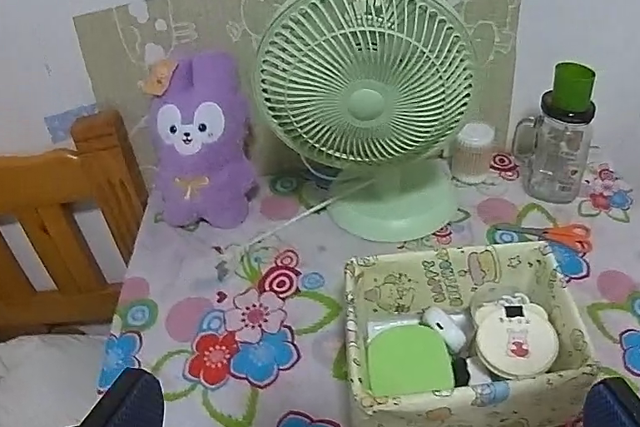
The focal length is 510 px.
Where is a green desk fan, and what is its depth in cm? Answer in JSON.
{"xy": [365, 64], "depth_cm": 43.2}
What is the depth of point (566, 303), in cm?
42.6
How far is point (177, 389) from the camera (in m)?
0.477
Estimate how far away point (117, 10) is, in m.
0.559
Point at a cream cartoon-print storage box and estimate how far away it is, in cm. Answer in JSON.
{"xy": [407, 282], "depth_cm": 49.0}
